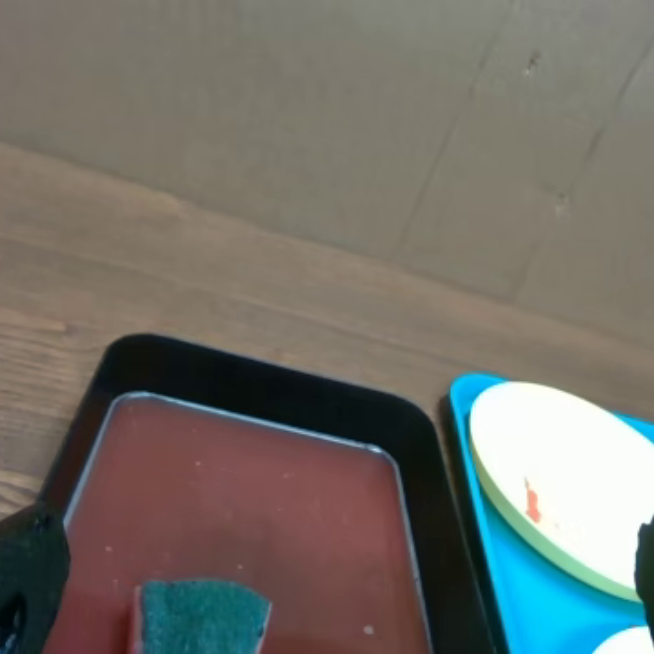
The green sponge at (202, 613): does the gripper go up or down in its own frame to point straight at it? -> down
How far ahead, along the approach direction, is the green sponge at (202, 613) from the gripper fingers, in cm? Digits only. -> 7.3
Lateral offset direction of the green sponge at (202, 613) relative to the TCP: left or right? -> left
